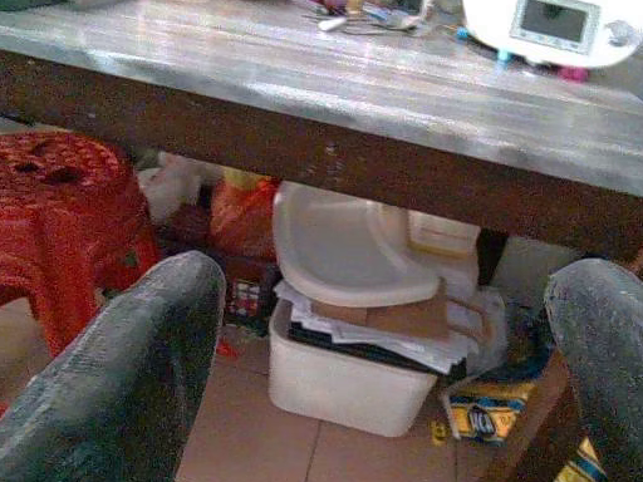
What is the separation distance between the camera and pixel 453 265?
100.9 centimetres

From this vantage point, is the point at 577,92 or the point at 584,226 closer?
the point at 584,226

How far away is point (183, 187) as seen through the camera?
1126mm

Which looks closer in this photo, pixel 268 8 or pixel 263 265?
pixel 268 8

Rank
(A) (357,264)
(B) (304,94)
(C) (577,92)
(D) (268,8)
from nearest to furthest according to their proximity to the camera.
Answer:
(B) (304,94)
(C) (577,92)
(D) (268,8)
(A) (357,264)

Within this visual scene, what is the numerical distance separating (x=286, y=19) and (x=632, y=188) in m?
0.51

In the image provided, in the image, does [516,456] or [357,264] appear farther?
[357,264]

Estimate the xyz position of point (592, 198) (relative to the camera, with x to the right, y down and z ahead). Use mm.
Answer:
(240, -37, 441)

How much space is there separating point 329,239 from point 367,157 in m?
0.55

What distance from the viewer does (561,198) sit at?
0.45 metres

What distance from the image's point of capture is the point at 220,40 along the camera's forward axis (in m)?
0.55

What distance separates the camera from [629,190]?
0.42 m

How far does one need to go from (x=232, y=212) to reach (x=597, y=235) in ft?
2.49

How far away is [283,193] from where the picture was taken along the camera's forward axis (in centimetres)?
110.6

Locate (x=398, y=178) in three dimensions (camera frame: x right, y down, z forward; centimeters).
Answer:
(7.3, -5.8, 47.7)

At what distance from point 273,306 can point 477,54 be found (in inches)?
26.92

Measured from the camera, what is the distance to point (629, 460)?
0.07 m

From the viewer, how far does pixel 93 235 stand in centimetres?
72.0

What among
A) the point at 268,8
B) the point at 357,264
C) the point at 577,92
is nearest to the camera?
the point at 577,92

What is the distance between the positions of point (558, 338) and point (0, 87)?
0.55 meters

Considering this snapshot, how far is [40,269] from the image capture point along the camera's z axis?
69.7 centimetres

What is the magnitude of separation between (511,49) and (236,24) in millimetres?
386

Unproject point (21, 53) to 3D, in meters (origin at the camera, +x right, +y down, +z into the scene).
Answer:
(-0.261, -0.164, 0.464)
